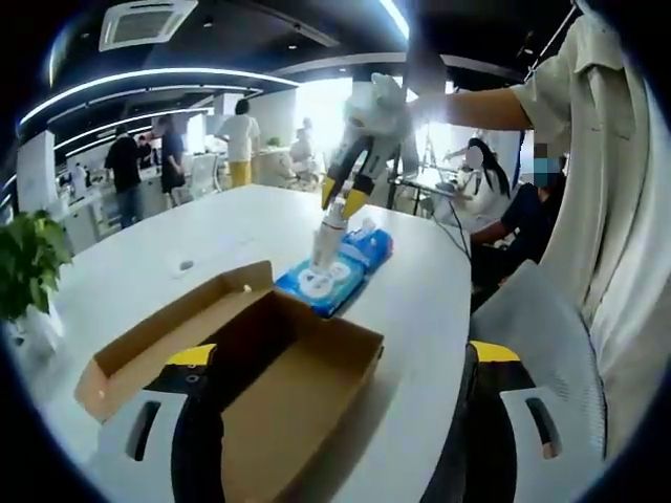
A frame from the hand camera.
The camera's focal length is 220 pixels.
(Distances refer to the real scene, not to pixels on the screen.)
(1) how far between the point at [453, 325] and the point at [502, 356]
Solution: 12.0 in
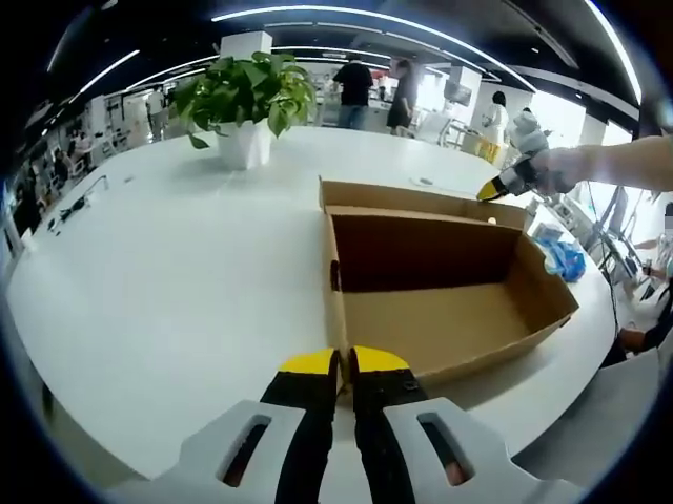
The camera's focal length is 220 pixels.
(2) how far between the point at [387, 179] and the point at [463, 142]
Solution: 159.4 in
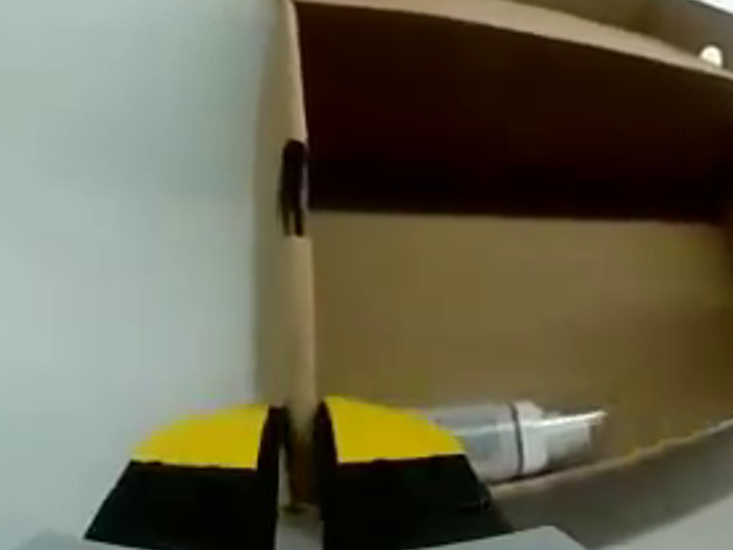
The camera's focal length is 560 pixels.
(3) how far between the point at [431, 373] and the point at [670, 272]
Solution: 6.2 in
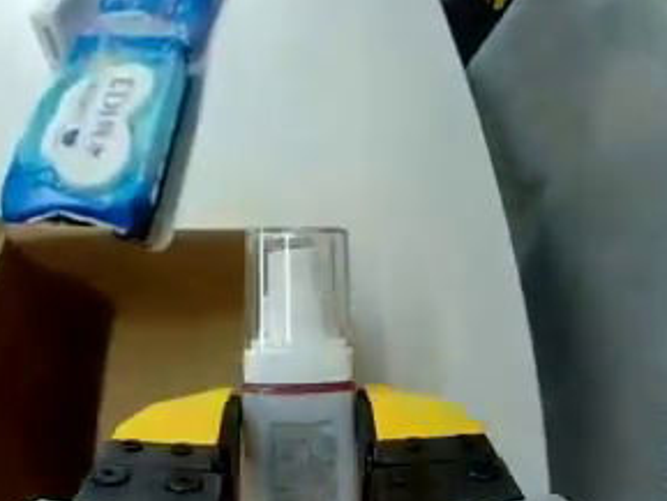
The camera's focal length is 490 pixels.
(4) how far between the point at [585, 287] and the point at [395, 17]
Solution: 11.4 in
